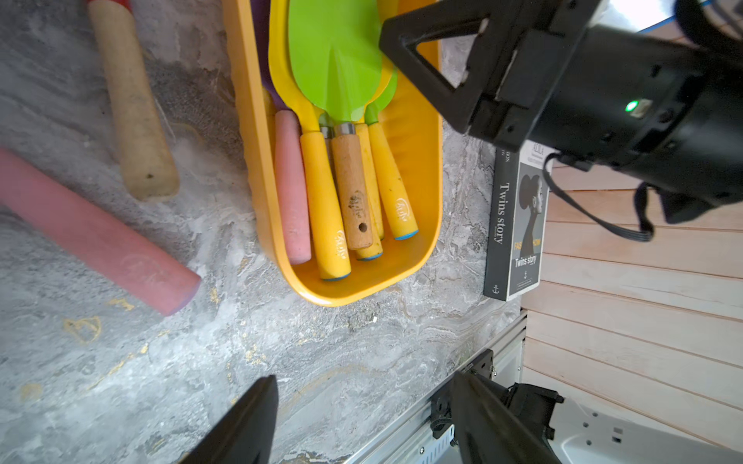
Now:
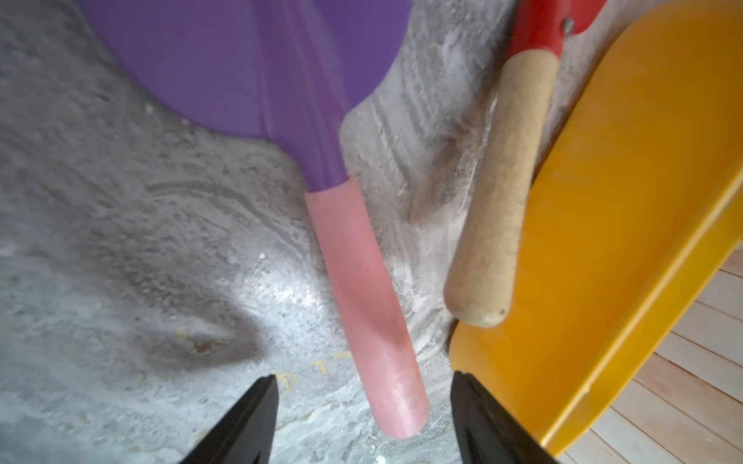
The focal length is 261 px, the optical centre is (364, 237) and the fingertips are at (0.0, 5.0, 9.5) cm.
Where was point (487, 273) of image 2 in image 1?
[127, 157]
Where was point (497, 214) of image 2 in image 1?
[118, 117]
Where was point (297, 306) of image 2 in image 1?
[46, 259]
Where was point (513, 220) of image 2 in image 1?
[129, 114]
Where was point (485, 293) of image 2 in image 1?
[129, 170]
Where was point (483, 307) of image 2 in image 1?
[131, 179]
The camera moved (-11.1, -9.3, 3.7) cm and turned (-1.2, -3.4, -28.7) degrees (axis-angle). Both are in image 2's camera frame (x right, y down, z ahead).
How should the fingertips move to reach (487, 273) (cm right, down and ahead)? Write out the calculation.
Match in image 1: (127, 157)
Lens distortion: small
Corrected for the turn = (127, 157) rotated by (1.2, 3.4, 28.7) degrees = (216, 58)
Shift in x = 216 - 487 = -271 px
Pixels from centre = 216 - 364 = -148 px
Depth = (focal length * move right - pixels from centre * move ahead) / shift = (261 * (-11.1) - (-148) * 3.7) / (-271) = (-2897.1 - (-547.6)) / (-271) = -2349.5 / (-271) = 8.7 cm
Right of the camera = (x - centre x) * depth / focal length = (487 - 364) * 8.7 / 261 = 4.1 cm
Down from the camera = (y - centre y) * depth / focal length = (273 - 237) * 8.7 / 261 = 1.2 cm
Offset = (right, down, depth) - fingertips = (4.1, 1.2, 8.7) - (0.0, 5.0, 9.5) = (4.1, -3.8, -0.8) cm
Between the fingers? no
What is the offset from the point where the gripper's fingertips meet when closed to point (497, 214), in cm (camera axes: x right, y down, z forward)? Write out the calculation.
Match in image 1: (118, 117)
Lens distortion: small
Corrected for the turn = (118, 117) rotated by (1.2, 3.4, 28.7) degrees = (227, 19)
Shift in x = 227 - 497 = -270 px
Pixels from centre = 227 - 364 = -137 px
Depth = (focal length * move right - pixels from centre * move ahead) / shift = (261 * (-11.1) - (-137) * 3.7) / (-270) = (-2897.1 - (-506.9)) / (-270) = -2390.2 / (-270) = 8.9 cm
Right of the camera = (x - centre x) * depth / focal length = (497 - 364) * 8.9 / 261 = 4.5 cm
Down from the camera = (y - centre y) * depth / focal length = (214 - 237) * 8.9 / 261 = -0.8 cm
Offset = (right, down, depth) - fingertips = (4.5, -0.8, 8.9) - (0.0, 5.0, 9.5) = (4.5, -5.8, -0.6) cm
Between the fingers? no
